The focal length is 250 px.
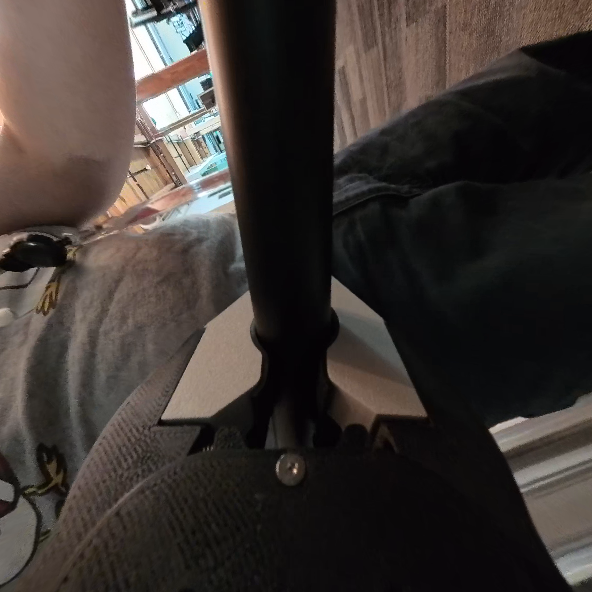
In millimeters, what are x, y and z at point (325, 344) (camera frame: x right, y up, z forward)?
(11, -17, 89)

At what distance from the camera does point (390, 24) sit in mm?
1164

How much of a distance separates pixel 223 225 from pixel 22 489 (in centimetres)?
25.1

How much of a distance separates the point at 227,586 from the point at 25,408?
0.774 ft

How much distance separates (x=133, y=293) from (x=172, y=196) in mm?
3607

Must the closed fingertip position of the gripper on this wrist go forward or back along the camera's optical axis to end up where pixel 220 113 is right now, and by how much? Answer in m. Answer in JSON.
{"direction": "back", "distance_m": 0.097}

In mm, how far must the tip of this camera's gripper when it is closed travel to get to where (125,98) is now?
214

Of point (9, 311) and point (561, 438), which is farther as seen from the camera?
point (561, 438)

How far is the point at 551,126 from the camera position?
321 mm

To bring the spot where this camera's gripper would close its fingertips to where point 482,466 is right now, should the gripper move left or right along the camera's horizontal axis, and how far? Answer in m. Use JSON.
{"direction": "right", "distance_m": 0.042}

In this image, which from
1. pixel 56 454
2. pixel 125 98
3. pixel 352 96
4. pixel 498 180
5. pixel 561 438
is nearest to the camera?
pixel 56 454

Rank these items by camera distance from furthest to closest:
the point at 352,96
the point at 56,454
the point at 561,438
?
the point at 352,96
the point at 561,438
the point at 56,454

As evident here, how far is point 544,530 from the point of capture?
0.602 meters

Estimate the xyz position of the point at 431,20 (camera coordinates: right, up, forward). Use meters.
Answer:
(0.523, 1.067, 0.961)

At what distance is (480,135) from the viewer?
1.026ft

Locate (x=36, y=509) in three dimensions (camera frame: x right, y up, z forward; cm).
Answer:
(-17.8, -14.6, 17.0)

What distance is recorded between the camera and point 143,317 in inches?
8.03

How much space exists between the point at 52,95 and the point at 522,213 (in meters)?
0.414

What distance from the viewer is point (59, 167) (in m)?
0.213

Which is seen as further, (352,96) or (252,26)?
(352,96)

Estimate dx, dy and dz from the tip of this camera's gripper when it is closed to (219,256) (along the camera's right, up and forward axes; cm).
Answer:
(-7.0, 2.3, 7.9)

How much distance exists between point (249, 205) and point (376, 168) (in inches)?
12.31

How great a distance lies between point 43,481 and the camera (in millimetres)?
172

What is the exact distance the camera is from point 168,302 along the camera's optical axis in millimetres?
209

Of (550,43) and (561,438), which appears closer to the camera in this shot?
(550,43)

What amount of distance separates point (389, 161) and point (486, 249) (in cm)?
16.8

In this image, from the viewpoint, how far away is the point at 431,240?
239mm
